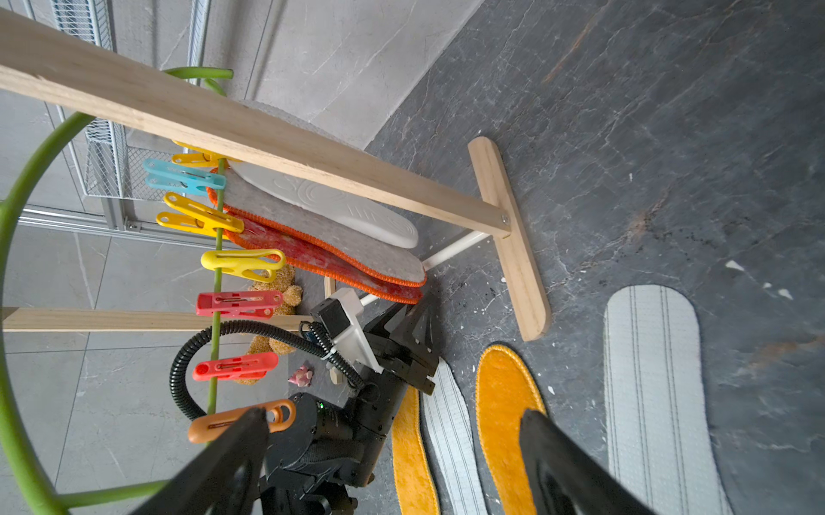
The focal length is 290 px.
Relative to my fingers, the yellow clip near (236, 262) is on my left.
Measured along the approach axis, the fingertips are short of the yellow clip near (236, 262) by 0.135 meters.
